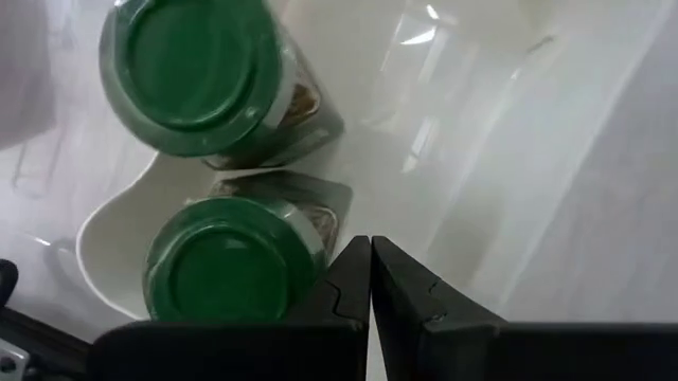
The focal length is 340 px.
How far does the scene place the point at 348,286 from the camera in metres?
0.07

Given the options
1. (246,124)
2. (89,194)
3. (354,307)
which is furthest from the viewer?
(89,194)

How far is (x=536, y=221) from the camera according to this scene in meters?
0.20

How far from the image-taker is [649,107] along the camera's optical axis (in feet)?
0.60

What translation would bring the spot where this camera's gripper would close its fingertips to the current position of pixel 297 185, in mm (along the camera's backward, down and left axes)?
(-87, -23, 35)

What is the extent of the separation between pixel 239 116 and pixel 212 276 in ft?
0.13

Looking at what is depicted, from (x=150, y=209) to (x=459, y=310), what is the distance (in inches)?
4.87

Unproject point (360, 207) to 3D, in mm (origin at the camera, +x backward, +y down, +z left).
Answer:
(-200, 9, -11)

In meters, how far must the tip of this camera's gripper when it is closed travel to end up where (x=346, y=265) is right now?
0.03

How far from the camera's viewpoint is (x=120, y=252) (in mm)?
127

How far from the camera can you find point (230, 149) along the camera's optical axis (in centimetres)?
8.8

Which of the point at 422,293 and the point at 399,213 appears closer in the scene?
the point at 422,293

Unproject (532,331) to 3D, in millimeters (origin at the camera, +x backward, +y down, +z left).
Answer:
(-34, 14, -19)

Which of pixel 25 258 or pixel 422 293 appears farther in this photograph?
pixel 25 258

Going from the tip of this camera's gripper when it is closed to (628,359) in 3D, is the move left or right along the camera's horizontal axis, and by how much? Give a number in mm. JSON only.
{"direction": "right", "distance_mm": 20}

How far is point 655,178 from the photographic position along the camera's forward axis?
0.19 meters

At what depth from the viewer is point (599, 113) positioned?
186 mm

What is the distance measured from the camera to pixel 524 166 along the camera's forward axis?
0.630 feet

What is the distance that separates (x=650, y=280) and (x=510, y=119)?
0.12m

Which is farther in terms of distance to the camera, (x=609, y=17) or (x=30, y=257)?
(x=30, y=257)

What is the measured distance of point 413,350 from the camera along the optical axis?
2.49 inches

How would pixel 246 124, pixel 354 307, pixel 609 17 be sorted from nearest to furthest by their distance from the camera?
pixel 354 307 → pixel 246 124 → pixel 609 17

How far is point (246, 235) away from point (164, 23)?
0.177ft

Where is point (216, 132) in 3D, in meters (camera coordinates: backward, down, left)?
(-0.084, -0.015, 0.030)

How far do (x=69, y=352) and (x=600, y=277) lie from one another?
1.054 feet

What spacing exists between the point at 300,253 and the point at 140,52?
0.06 m

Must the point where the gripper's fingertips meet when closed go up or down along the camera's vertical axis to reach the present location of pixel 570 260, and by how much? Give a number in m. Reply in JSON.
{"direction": "down", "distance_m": 0.020}
